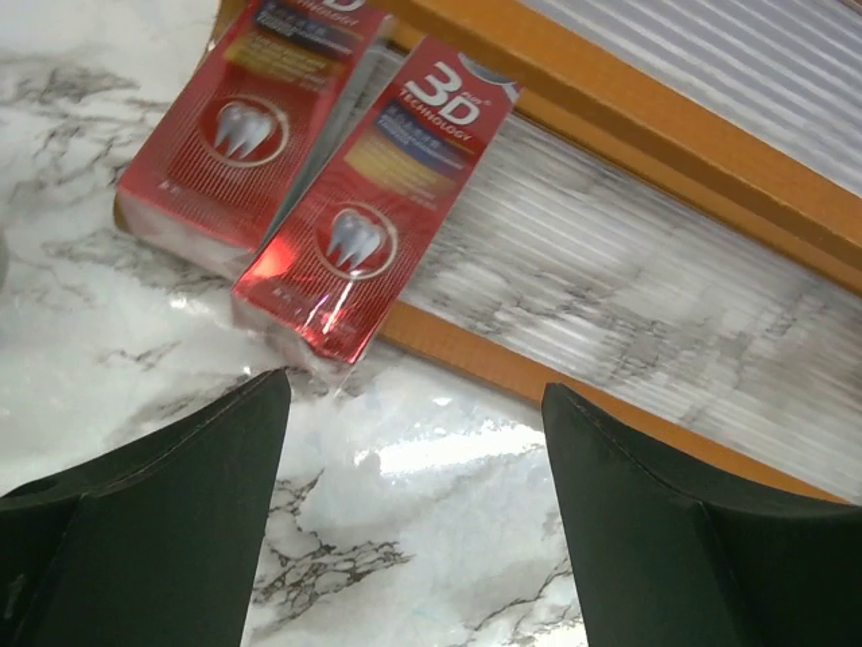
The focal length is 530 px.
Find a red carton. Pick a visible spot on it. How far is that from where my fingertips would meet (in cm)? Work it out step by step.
Where the fingertips would meet: pixel (412, 396), depth ~ 14.9 cm
Red carton: pixel (252, 127), depth ~ 21.7 cm
Ahead = object depth - fingertip depth = 21.7 - 14.9 = 6.8 cm
Right of the fingertips ~ -6.9 cm
Down from the fingertips ~ -10.2 cm
Total distance = sqrt(ahead**2 + right**2 + down**2) = sqrt(6.8**2 + (-6.9)**2 + (-10.2)**2) = 14.1 cm
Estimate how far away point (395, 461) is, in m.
0.260
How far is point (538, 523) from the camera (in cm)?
27.2
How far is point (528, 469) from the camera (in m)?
0.278
